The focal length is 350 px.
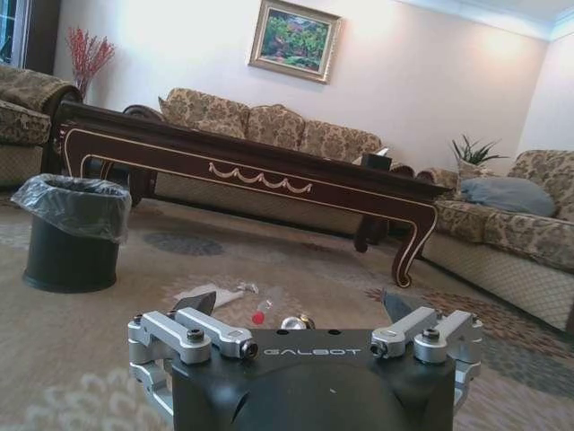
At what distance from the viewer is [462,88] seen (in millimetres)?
3597

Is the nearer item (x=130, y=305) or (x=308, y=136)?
(x=130, y=305)

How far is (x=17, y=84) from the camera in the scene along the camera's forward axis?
75.57 inches

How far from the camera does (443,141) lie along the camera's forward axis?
365.2cm

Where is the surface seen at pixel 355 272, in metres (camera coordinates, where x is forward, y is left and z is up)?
(1.737, -0.361, -0.271)

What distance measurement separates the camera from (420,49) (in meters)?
3.516

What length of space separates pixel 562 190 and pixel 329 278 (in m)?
1.644

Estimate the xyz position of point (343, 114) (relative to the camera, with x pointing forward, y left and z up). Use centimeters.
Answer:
(354.8, -61.2, 104.4)

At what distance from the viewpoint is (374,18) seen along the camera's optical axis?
3.441 metres

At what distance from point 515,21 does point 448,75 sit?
2.856 feet

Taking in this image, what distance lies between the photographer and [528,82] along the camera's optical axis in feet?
11.975

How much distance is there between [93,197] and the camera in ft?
2.858

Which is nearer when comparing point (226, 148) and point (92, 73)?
point (226, 148)

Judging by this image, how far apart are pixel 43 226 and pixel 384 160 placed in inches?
55.73

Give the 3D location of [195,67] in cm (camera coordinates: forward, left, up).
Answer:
(338.7, 83.8, 145.1)

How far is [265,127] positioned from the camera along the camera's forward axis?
3.225 meters

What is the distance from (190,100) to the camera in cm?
314.5

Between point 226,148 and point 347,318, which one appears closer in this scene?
point 347,318

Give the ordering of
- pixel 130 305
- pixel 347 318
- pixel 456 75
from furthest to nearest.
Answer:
1. pixel 456 75
2. pixel 347 318
3. pixel 130 305

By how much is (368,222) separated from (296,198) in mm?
910

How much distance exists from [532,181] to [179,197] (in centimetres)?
246.6

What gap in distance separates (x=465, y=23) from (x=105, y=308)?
4142mm

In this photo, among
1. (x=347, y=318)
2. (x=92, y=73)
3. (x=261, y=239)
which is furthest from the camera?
(x=92, y=73)
